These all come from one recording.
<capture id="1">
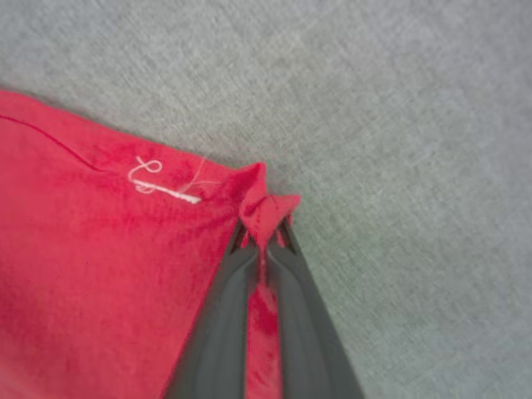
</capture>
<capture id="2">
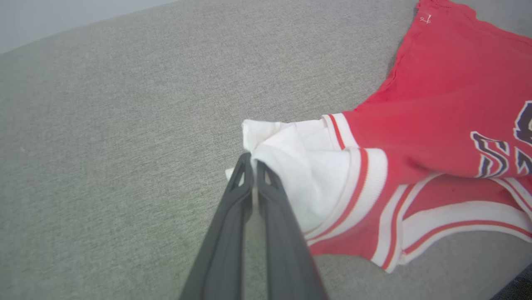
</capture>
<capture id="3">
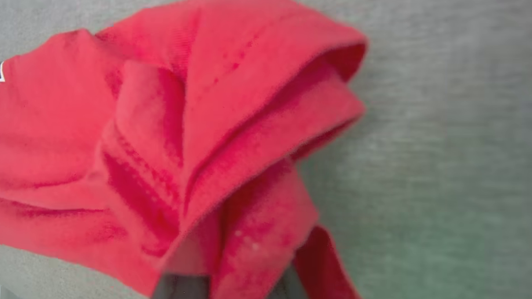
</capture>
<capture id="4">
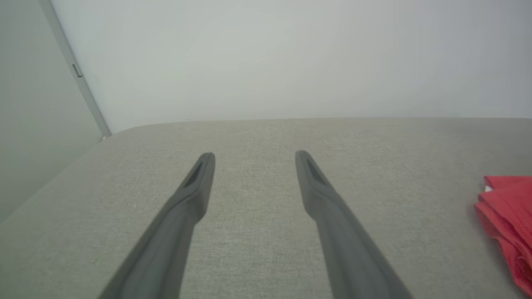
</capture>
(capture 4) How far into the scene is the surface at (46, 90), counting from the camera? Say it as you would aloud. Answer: Forty-nine centimetres.
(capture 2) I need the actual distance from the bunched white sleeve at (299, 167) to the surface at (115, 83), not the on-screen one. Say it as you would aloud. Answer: Twenty-three centimetres.
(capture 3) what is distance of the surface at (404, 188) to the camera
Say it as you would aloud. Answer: Ten centimetres.
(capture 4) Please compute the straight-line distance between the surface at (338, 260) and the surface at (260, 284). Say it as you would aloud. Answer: Fourteen centimetres.
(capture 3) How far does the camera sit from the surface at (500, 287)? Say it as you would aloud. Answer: Nine centimetres.
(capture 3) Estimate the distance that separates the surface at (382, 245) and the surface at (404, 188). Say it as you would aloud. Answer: Two centimetres.
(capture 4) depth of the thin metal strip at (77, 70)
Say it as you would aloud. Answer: Fifty-seven centimetres.
